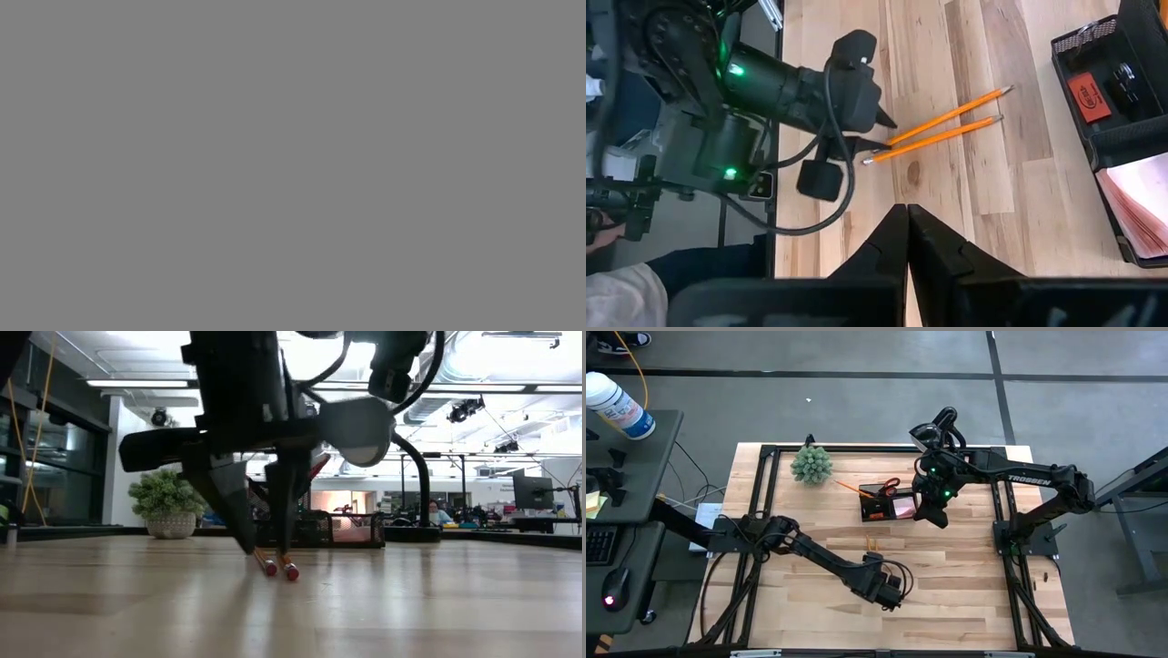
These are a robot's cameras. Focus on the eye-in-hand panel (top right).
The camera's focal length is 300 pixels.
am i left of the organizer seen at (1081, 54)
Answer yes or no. Yes
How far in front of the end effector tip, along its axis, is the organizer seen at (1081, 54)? Around 20.0 cm forward.
